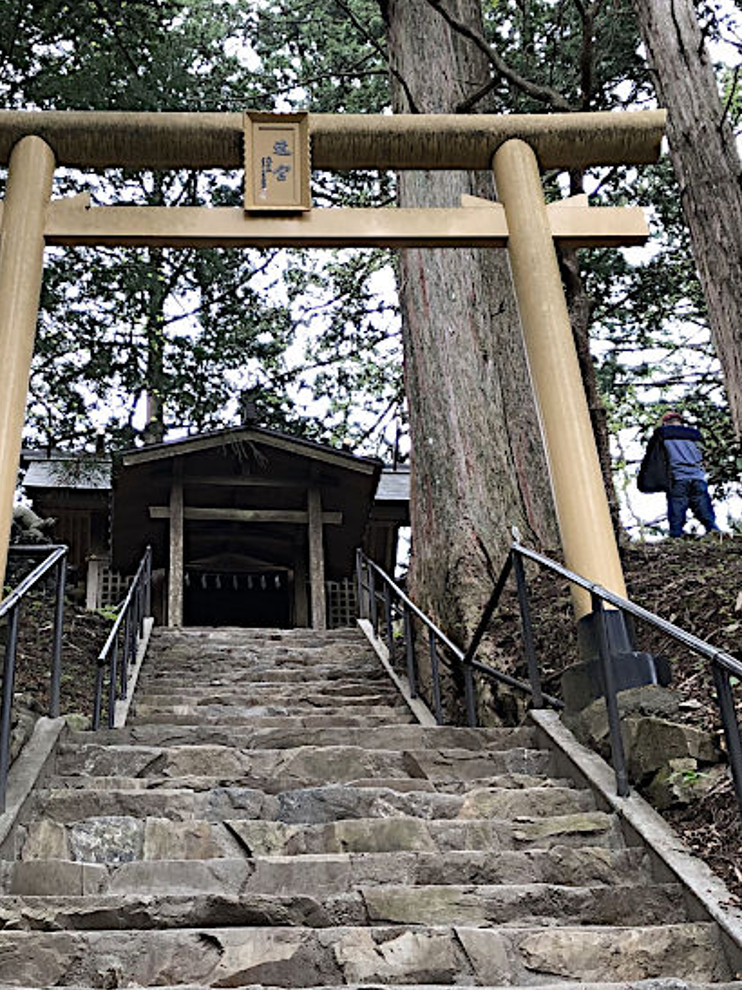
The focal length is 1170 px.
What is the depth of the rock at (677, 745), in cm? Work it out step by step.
Endpoints: (626, 754), (720, 754)
Actual span ≈ 33.8 cm
Span in pixels = 720 − 626 = 94 px
Depth = focal length × actual span / span in pixels = 1170 × 33.8 / 94 = 420.7 cm
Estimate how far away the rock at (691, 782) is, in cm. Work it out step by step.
Endpoints: (644, 796), (725, 766)
Actual span ≈ 29.8 cm
Span in pixels = √((725 − 644)² + (796 − 766)²) = 86 px
Depth = focal length × actual span / span in pixels = 1170 × 29.8 / 86 = 405.4 cm
